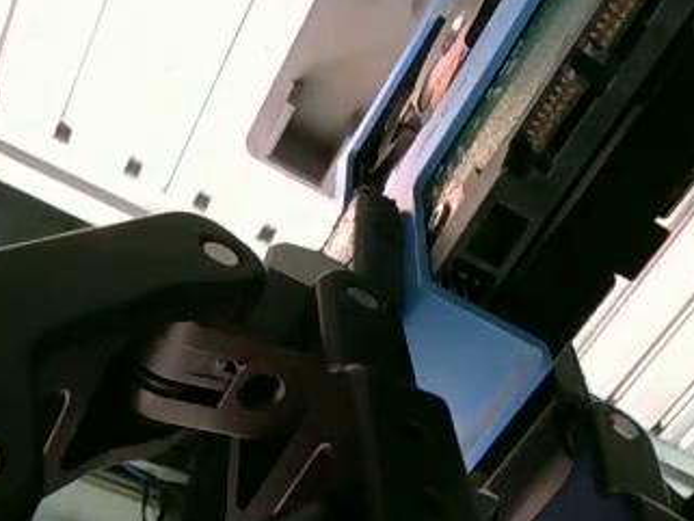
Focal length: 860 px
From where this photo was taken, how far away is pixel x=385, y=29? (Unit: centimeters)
Approx. 42.9 centimeters.
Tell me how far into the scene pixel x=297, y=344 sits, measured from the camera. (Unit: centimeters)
Approx. 11.4 centimeters.
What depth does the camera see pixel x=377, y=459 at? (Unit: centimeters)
Approx. 8.3 centimeters.
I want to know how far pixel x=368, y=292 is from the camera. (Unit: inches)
Approx. 4.7 inches.
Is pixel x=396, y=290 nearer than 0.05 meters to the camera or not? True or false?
False.
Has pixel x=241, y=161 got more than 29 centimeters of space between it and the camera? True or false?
True.
